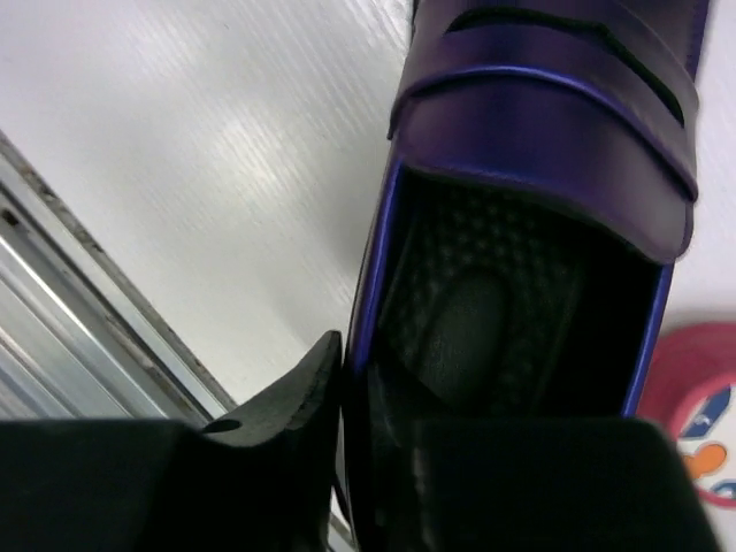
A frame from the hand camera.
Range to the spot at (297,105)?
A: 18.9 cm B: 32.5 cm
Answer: A
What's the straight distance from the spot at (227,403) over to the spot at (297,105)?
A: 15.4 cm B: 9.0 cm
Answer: A
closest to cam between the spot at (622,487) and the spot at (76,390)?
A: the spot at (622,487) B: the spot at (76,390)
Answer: A
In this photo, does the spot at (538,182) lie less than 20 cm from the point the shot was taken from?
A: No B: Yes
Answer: B
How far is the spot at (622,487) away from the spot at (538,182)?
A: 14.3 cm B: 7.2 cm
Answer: B
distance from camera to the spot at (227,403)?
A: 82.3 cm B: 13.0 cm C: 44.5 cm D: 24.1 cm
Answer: D
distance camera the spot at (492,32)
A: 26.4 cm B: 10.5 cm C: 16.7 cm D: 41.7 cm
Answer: B
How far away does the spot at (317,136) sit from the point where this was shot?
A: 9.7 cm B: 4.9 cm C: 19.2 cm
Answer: C
